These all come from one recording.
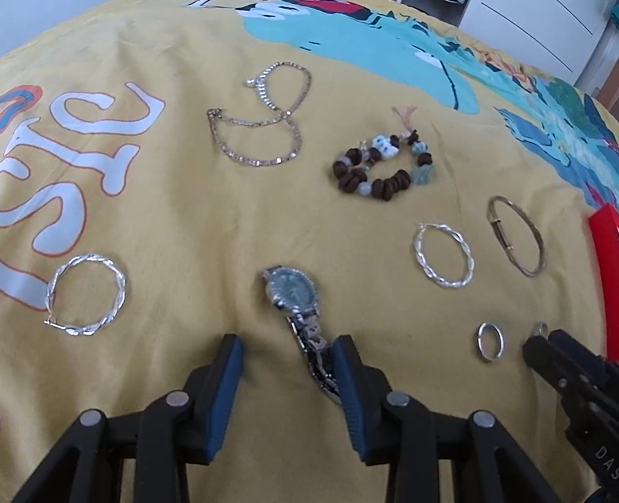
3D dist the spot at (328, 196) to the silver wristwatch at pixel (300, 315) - 68 mm
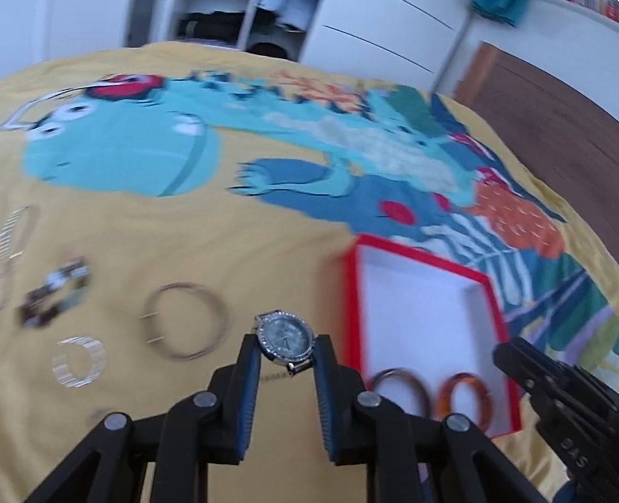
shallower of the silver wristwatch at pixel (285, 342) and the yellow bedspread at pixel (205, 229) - the silver wristwatch
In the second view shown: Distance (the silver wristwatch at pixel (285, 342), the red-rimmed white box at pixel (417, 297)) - 258 mm
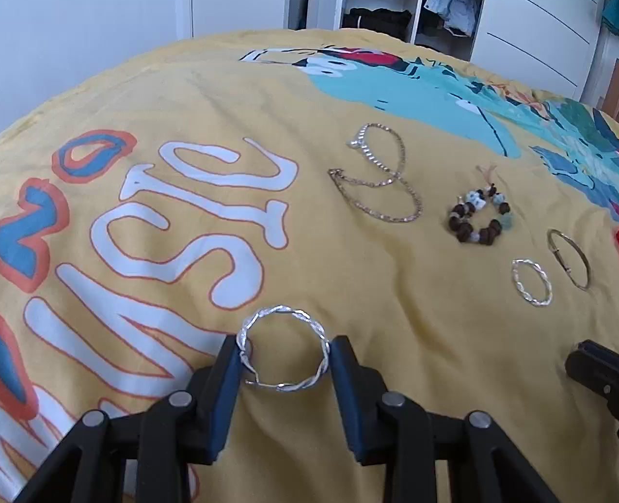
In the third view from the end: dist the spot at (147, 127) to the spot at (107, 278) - 102 mm
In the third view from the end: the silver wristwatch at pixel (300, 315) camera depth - 117 mm
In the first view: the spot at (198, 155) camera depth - 151 mm
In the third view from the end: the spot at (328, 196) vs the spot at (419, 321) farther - the spot at (328, 196)
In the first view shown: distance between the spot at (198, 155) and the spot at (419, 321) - 142 mm
